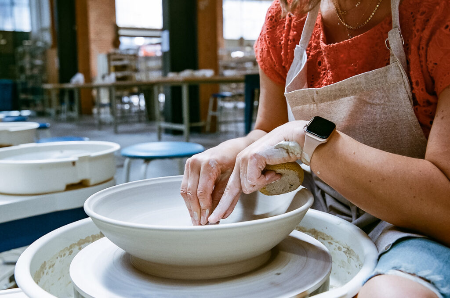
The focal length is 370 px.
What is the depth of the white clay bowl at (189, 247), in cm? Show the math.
Opposite edges: (83, 204), (298, 224)
Physical size ≈ 31.9 cm
Size in pixels = √((298 - 83)² + (224 - 204)²) = 216 px
Distance from the camera = focal length · physical size / size in pixels = 370 · 31.9 / 216 = 54.6 cm
